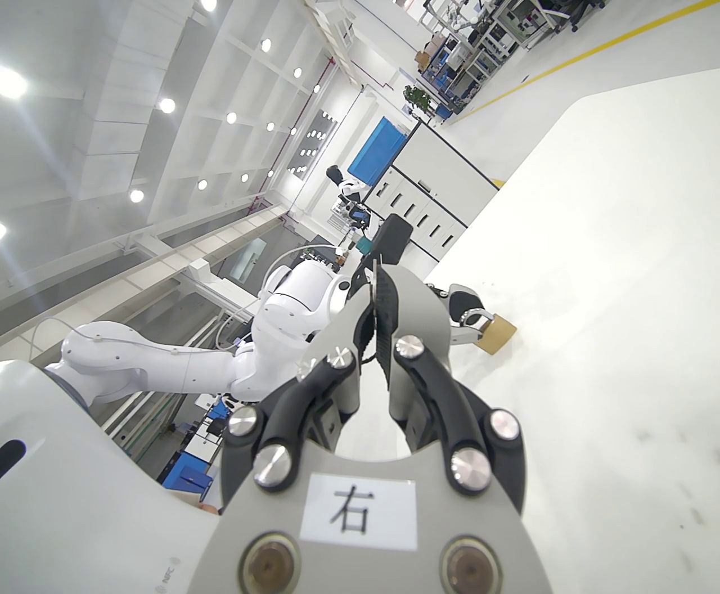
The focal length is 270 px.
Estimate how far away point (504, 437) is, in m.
0.073
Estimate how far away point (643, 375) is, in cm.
17.4
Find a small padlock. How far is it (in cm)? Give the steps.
Position in the image: (495, 335)
Endpoints: (464, 312), (505, 343)
Size in pixels = √((505 − 464)² + (343 − 312)²) = 51 px
Actual size ≈ 6.2 cm
Distance from the camera = focal length × actual size ÷ size in pixels = 270 × 6.2 ÷ 51 = 32.8 cm
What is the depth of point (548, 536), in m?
0.167
